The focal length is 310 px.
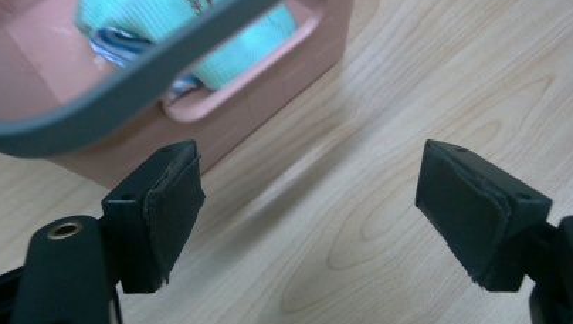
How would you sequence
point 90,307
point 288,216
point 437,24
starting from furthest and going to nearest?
point 437,24
point 288,216
point 90,307

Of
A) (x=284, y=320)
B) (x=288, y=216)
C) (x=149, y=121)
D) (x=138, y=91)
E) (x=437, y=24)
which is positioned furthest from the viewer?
(x=437, y=24)

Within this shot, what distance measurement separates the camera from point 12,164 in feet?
0.64

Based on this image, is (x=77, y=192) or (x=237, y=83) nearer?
(x=237, y=83)

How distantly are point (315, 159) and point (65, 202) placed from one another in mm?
148

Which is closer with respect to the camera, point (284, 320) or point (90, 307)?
point (90, 307)

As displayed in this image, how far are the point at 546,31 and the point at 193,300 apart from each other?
10.59 inches

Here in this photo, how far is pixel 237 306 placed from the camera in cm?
14.7

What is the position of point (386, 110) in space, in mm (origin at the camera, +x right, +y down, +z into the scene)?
(60, -31, 185)

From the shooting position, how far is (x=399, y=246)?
15.1cm

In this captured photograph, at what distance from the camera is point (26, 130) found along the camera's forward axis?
0.09m

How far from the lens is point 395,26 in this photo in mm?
214

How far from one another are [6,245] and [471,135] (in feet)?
0.88

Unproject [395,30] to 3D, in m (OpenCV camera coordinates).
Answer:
(0.075, -0.091, 0.212)

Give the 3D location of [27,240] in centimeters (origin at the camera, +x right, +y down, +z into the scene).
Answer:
(-14.5, 4.4, 17.1)

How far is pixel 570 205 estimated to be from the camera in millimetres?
152

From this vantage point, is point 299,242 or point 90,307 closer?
point 90,307

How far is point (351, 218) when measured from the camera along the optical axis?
15.9 cm

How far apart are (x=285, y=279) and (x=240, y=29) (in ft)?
0.37

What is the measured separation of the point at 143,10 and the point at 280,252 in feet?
0.48

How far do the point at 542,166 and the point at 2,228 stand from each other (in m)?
0.30

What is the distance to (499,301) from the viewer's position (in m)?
0.14

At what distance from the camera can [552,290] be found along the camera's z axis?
0.205 ft
